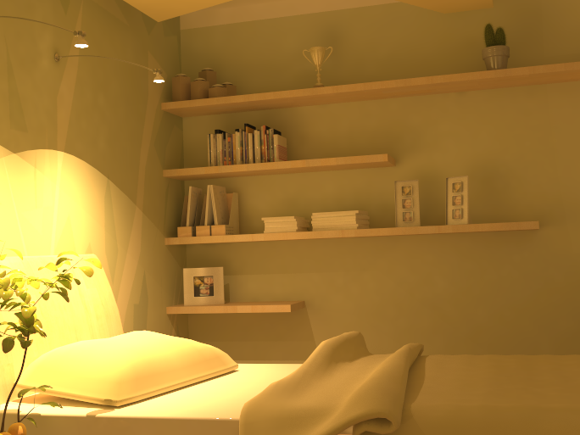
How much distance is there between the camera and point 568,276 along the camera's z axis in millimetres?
4060

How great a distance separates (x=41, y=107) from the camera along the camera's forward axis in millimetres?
3287

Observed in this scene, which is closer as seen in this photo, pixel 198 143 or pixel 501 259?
pixel 501 259

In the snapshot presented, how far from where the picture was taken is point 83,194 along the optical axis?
3.58 m

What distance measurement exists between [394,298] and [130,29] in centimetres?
212

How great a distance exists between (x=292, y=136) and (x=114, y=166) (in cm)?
115

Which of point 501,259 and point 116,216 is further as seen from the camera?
point 501,259

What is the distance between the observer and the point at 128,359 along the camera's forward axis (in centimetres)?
266

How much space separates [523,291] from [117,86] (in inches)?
96.4

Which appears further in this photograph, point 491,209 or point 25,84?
point 491,209

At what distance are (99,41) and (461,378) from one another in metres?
2.44

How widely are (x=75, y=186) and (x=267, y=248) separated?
1379mm

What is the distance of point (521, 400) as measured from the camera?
215 centimetres

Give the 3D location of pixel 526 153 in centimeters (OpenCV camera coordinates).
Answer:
(131, -36, 414)

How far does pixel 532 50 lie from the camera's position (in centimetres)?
415

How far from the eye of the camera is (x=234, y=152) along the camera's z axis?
4.39 m

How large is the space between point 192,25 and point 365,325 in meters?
2.14

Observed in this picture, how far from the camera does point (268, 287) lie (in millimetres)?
4534

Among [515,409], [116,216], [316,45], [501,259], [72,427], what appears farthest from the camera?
[316,45]

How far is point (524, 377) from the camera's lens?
8.22ft

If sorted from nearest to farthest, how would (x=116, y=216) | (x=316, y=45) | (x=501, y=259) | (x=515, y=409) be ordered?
(x=515, y=409) < (x=116, y=216) < (x=501, y=259) < (x=316, y=45)

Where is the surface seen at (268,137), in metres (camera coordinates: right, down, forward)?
(-0.12, -0.46, 4.33)

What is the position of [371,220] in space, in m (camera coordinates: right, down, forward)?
(0.48, 0.02, 4.37)
